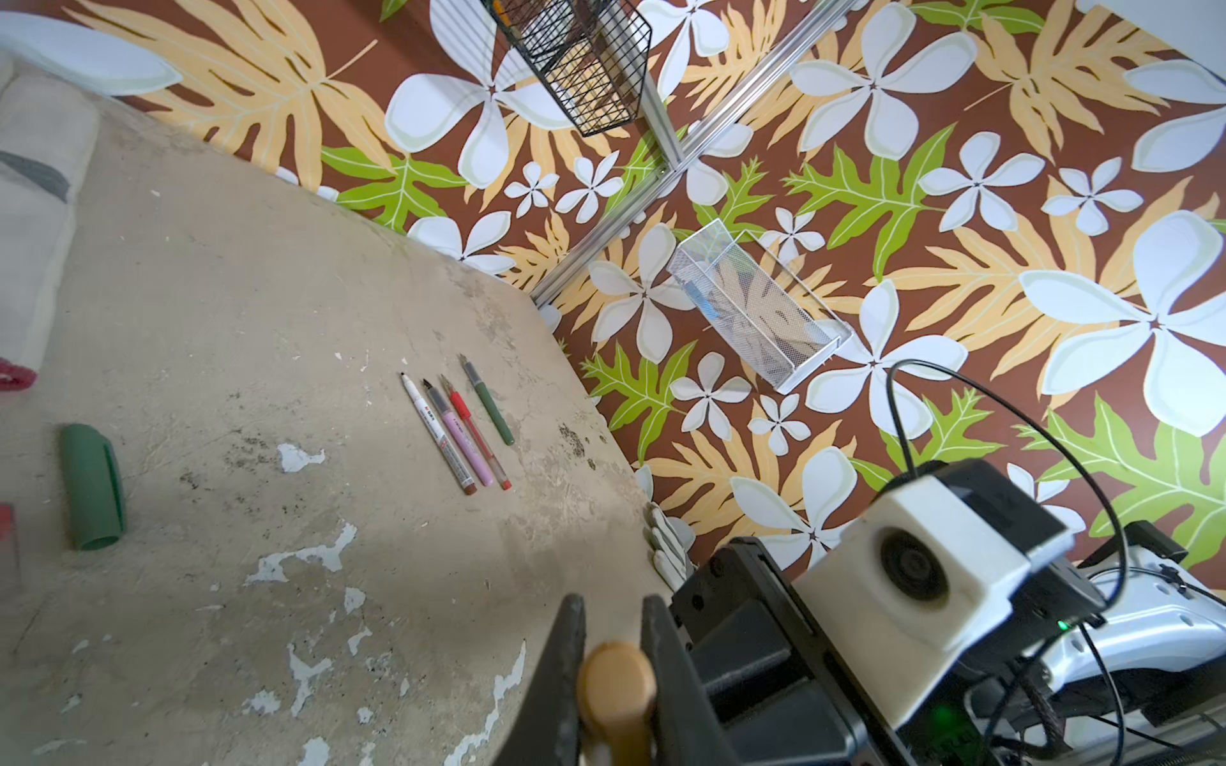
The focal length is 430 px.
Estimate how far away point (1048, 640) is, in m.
0.167
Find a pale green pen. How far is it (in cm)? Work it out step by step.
Location: (470, 371)
Endpoints: (461, 354), (511, 444)
Size in pixels = sqrt((511 - 461)^2 + (444 - 354)^2) = 103 px
Physical size: about 12.5 cm
Distance = focal length * physical size / size in pixels = 430 * 12.5 / 103 = 52.2 cm
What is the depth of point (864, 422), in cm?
68.1
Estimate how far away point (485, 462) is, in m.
0.448
